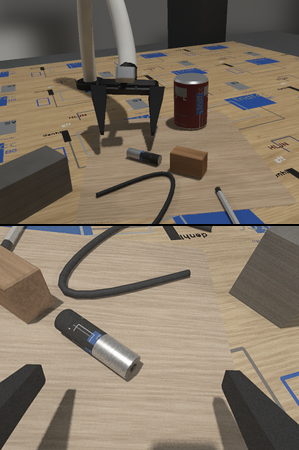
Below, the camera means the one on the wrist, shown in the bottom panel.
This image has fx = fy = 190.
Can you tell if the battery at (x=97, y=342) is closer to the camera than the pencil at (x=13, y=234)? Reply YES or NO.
YES
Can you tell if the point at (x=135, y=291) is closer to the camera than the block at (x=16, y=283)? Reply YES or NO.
NO
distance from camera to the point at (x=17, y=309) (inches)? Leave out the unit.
5.3
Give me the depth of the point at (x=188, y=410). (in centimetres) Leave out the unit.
12.6
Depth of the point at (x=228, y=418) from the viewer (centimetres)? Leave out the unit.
12.6
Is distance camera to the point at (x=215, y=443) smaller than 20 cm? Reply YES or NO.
YES
